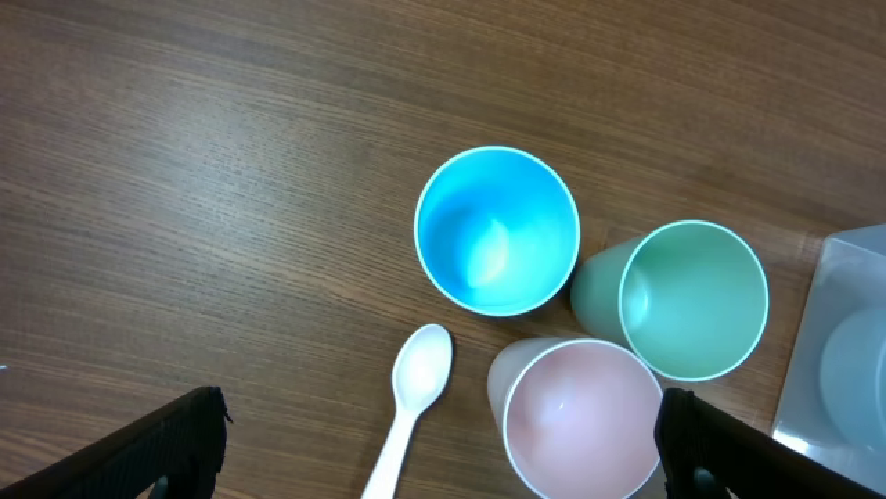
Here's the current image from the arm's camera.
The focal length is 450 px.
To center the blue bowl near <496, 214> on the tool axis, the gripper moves 3 cm to the right and 3 cm down.
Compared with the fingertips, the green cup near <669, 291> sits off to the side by 14 cm to the right.
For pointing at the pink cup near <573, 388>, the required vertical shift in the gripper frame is down.
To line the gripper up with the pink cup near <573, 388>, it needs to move 7 cm to the right.
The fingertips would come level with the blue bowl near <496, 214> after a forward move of 19 cm.
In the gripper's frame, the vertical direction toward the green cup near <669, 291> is down.
